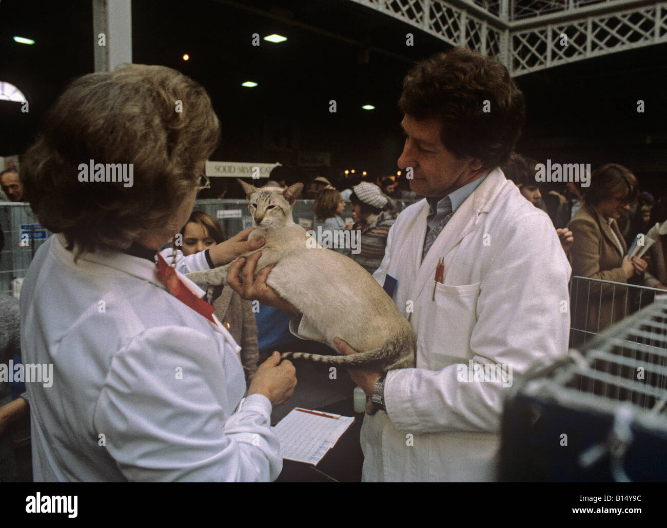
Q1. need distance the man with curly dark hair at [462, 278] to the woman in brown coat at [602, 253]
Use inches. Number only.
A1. 45.6

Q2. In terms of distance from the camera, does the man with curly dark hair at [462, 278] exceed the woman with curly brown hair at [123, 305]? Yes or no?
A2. Yes.

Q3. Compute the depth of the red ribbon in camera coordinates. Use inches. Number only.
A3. 31.2

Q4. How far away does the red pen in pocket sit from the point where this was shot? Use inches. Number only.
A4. 36.8

